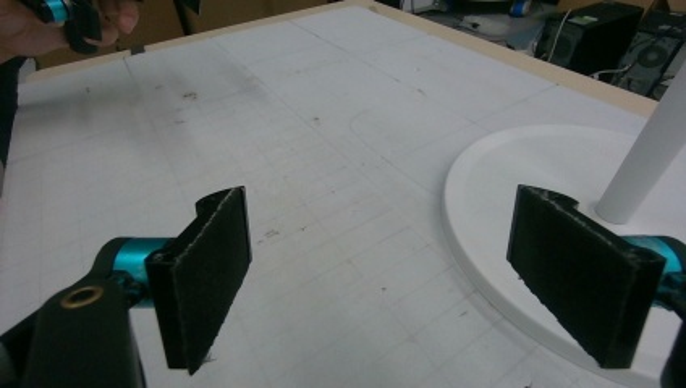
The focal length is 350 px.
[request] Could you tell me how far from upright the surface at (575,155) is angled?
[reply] 90°
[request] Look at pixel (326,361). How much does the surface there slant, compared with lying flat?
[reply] 0°
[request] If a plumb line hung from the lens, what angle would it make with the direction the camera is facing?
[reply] 47°
